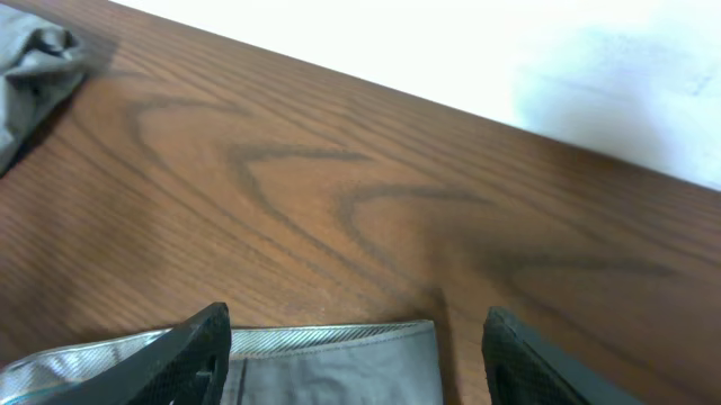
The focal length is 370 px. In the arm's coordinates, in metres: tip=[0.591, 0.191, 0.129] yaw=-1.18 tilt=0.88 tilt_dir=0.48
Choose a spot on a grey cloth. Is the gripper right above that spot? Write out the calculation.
Grey cloth: at (41, 50)
Where the gripper would land: (379, 356)
Error right in the image ≈ -0.261 m
Error up in the image ≈ 0.220 m
Image right, in the arm's axes = (cos(yaw), sin(yaw)) = (cos(-1.18), sin(-1.18)) = (0.381, -0.925)
Image up, in the arm's axes = (-sin(yaw), cos(yaw)) = (0.925, 0.381)
Move = error right × image right + error up × image up = -0.261 × (0.381, -0.925) + 0.220 × (0.925, 0.381) = (0.104, 0.325) m
New position = tip + move = (0.591, 0.191) + (0.104, 0.325) = (0.695, 0.516) m
Length of the move = √(0.104² + 0.325²) = 0.341 m
Lined up (within 0.02 m)? 0.341 ≥ 0.02, so no
